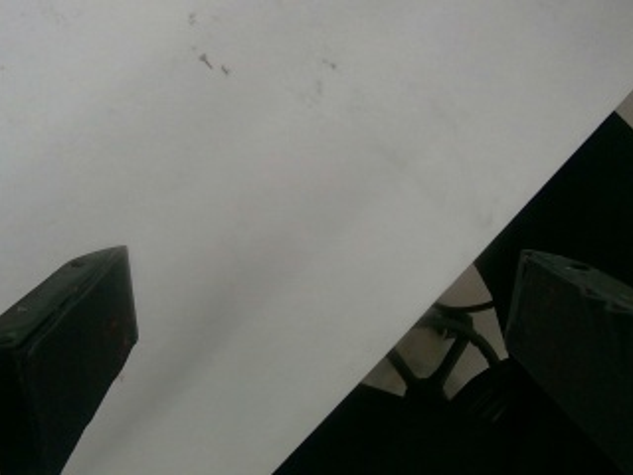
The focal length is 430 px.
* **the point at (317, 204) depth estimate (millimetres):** 223
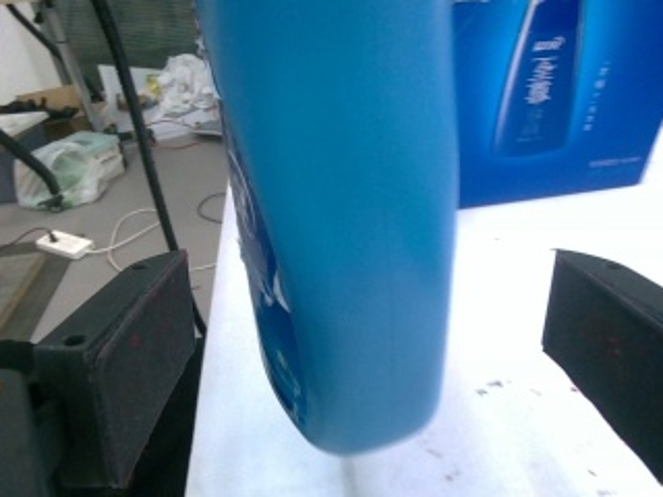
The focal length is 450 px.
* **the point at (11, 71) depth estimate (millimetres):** 3433
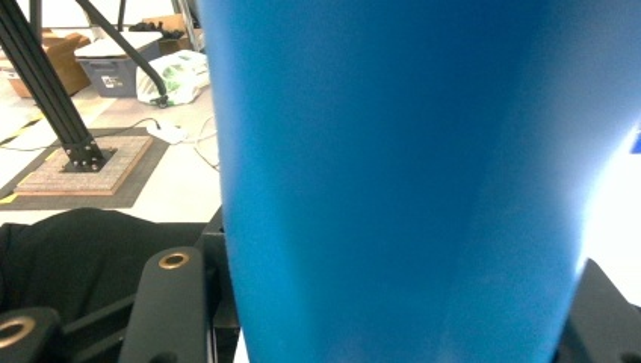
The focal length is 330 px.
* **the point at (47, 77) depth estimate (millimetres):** 1615
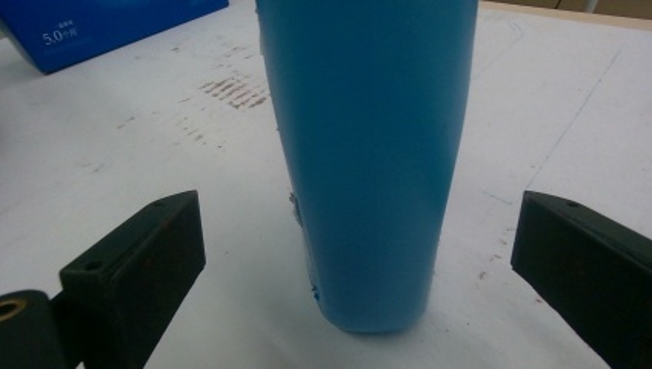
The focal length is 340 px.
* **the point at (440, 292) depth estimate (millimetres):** 172
